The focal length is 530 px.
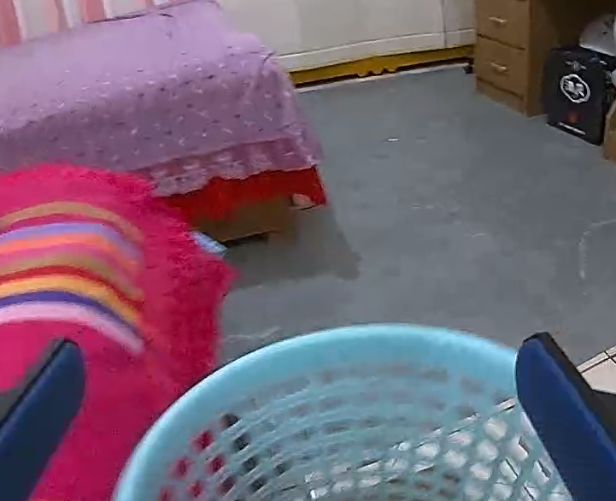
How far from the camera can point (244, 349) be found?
1048mm

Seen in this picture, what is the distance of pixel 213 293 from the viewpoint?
0.59 meters

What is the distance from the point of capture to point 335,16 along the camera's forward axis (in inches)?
94.05

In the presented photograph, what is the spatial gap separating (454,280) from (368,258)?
8.71 inches

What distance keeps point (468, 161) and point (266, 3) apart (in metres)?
1.29

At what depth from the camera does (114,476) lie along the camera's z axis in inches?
10.49

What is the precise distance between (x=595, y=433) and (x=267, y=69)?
108.9 centimetres

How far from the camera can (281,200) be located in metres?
1.26

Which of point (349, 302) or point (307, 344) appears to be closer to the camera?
point (307, 344)

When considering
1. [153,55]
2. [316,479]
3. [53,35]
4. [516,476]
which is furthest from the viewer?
[53,35]

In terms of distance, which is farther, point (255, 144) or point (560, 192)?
point (560, 192)

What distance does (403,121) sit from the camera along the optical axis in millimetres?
1979

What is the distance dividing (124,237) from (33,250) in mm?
98

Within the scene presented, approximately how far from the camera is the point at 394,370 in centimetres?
33.0

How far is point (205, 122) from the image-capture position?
3.568 ft

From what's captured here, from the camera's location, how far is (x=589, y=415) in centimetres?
8.0

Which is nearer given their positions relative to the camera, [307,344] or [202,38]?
[307,344]

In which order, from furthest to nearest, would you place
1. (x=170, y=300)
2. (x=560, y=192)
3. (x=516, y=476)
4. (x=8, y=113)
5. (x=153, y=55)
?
(x=560, y=192), (x=153, y=55), (x=8, y=113), (x=170, y=300), (x=516, y=476)

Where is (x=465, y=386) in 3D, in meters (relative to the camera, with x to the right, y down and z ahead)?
(0.098, 0.087, 0.313)

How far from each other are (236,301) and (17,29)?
239.9 cm

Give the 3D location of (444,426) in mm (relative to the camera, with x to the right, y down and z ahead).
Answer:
(92, 120, 335)

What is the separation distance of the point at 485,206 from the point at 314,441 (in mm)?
1178

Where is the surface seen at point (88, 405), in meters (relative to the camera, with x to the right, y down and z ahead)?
(-0.134, 0.099, 0.298)
